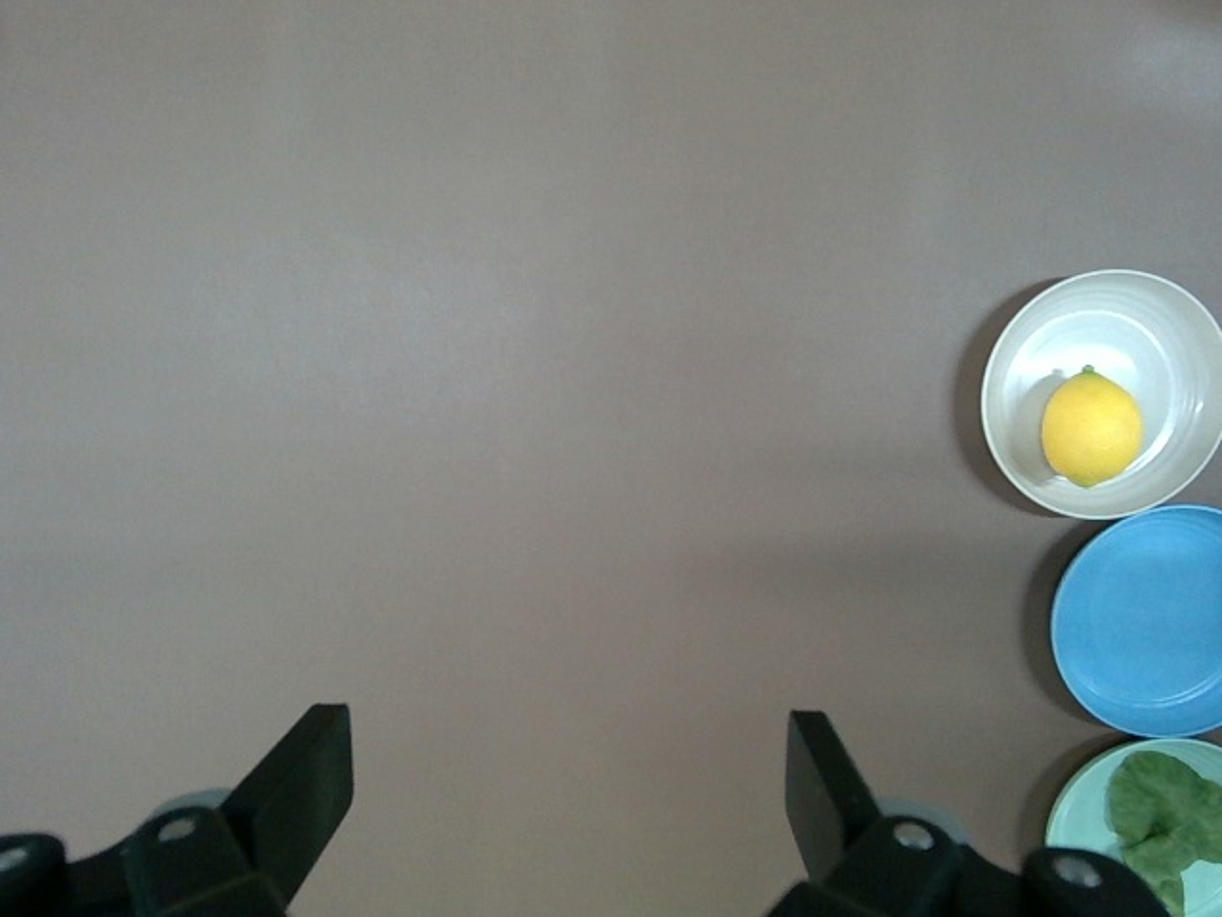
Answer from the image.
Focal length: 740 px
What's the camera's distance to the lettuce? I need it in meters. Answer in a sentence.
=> It's roughly 0.62 m from the lens.
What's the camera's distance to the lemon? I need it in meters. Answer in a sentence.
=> It's roughly 0.55 m from the lens.
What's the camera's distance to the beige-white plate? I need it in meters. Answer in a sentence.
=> It's roughly 0.60 m from the lens.
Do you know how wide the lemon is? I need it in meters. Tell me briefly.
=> Best guess: 0.08 m.
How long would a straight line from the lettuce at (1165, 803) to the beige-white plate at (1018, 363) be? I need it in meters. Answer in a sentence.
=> That's roughly 0.40 m.
